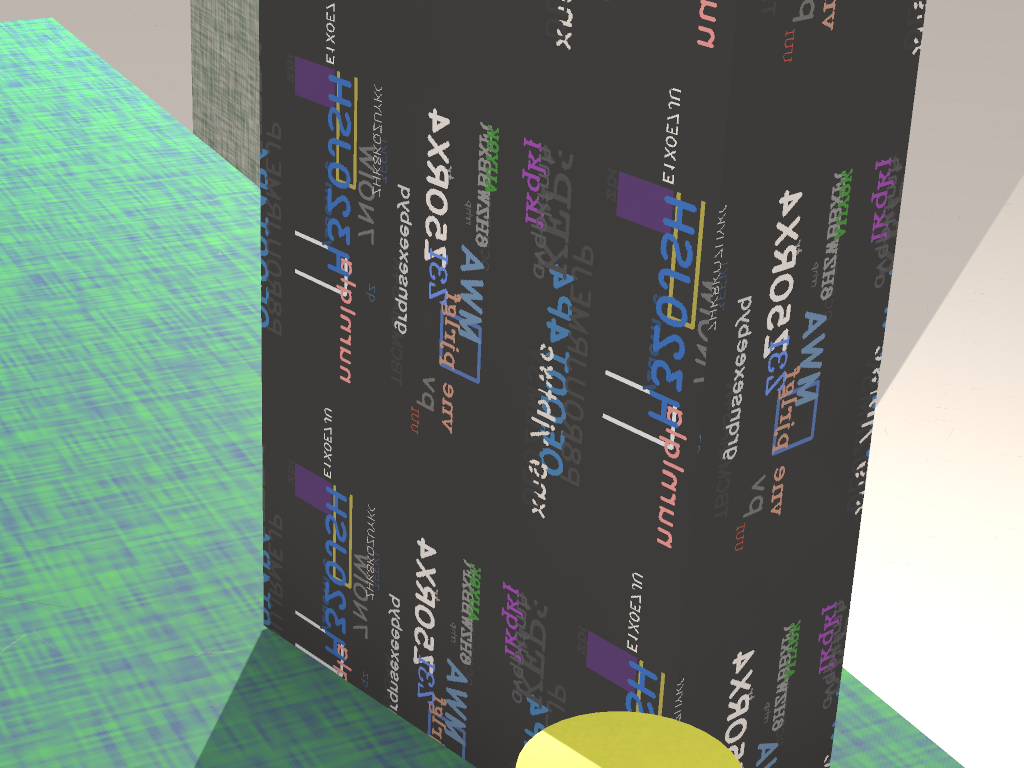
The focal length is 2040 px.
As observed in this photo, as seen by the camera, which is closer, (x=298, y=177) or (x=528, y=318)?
(x=528, y=318)

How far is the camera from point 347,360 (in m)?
0.50

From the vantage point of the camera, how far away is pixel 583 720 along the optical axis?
27.5cm

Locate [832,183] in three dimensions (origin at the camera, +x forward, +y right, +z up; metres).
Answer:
(0.420, 0.066, 0.041)

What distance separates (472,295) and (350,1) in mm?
73

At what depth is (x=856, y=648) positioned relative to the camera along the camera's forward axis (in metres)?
2.13

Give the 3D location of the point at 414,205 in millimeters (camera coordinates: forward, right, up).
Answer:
(467, -22, 41)

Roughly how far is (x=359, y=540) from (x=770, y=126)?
0.17m

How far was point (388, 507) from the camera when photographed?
1.653ft

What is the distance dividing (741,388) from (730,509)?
28mm

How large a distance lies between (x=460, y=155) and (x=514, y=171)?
17 mm

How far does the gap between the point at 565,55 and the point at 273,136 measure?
108mm

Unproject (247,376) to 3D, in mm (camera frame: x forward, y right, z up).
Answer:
(717, -93, 3)

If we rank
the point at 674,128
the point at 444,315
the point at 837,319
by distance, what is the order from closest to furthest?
the point at 674,128 → the point at 837,319 → the point at 444,315

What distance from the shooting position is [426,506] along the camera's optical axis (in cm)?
49.2

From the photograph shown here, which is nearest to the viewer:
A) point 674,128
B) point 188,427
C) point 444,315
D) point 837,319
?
point 674,128

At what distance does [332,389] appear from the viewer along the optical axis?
50.9 cm

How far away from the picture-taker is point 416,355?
48.0 cm

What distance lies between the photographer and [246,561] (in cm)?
59.6

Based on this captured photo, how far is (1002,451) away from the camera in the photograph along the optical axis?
258.6 centimetres

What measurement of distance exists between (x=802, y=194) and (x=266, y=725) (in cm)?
20.3

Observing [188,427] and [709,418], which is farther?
[188,427]

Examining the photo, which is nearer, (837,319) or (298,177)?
(837,319)
